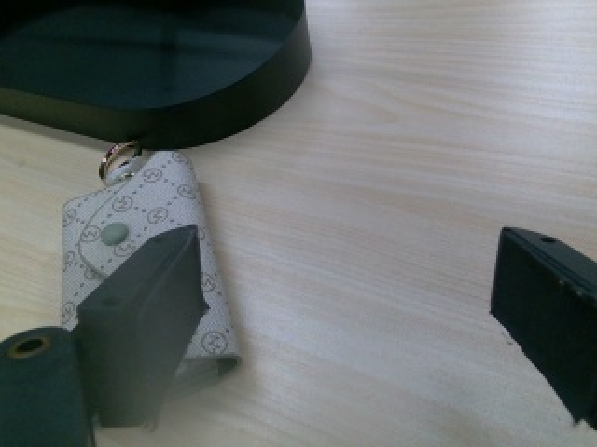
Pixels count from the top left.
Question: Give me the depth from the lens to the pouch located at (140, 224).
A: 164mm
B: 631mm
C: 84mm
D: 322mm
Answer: A

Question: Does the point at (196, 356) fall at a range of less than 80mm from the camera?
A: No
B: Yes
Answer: A

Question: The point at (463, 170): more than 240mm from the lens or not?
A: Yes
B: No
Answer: B

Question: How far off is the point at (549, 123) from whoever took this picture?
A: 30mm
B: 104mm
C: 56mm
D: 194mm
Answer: D

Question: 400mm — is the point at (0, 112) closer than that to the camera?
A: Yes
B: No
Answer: A

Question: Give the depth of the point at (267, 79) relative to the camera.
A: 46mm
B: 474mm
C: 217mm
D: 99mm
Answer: C

